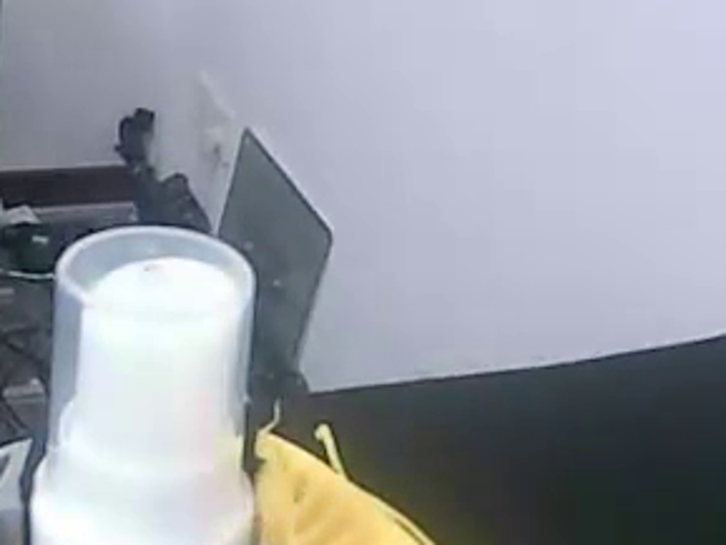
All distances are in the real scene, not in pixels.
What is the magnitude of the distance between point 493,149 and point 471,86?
7.6cm

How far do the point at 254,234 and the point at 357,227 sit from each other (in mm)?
364

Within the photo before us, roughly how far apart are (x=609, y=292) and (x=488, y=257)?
19.2 cm

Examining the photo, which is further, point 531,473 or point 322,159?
point 322,159

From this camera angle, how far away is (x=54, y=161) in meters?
2.150

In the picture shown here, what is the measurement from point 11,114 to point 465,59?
3.758 feet

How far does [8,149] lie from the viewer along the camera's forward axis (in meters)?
2.109

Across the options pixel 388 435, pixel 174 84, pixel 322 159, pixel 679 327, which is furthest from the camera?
pixel 174 84

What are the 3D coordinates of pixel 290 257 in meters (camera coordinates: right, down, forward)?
(-0.107, -0.022, 1.691)

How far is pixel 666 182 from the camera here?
0.974 m

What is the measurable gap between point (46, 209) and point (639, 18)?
1495mm

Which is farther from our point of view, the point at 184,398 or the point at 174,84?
the point at 174,84

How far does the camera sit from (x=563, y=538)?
63.3cm

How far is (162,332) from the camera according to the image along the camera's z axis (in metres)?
0.110

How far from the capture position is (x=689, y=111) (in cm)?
94.2

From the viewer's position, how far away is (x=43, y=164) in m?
2.150

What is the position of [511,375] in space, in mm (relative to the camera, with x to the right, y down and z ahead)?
(92, 65, 742)

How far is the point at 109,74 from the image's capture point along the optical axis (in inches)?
81.61

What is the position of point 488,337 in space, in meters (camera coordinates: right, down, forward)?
(0.130, 0.068, 1.235)

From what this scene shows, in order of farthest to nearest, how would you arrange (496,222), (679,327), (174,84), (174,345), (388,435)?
(174,84), (496,222), (679,327), (388,435), (174,345)

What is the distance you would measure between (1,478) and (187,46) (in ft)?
6.502

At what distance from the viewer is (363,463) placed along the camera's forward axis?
64.3 centimetres
